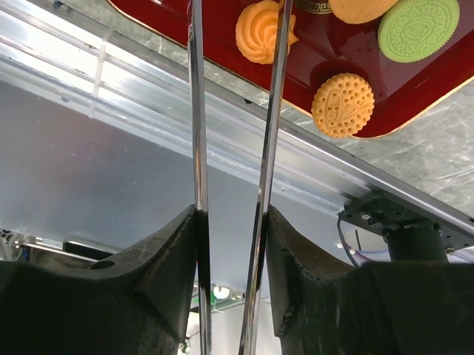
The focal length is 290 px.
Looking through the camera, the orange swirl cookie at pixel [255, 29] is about 7.3 in away.
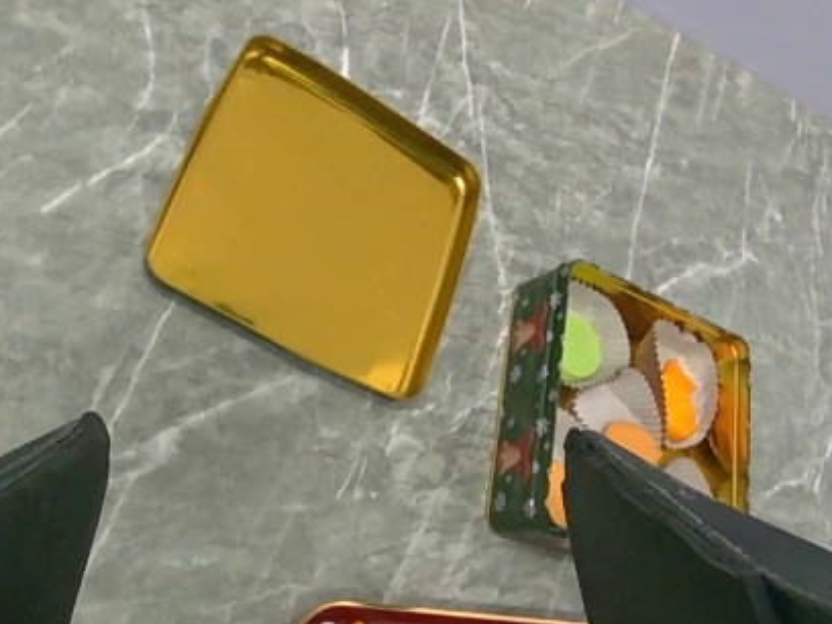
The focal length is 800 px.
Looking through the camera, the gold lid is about 18.6 in away.
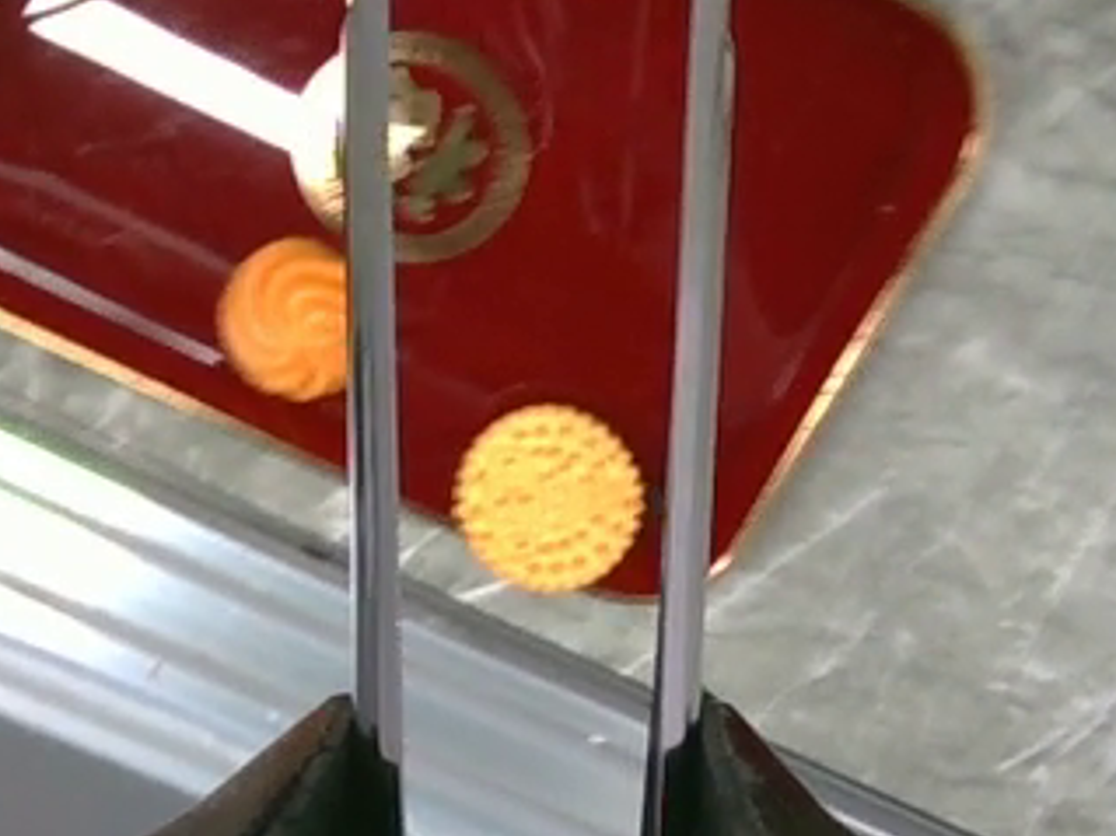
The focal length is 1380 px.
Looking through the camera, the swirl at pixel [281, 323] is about 13.7 in away.
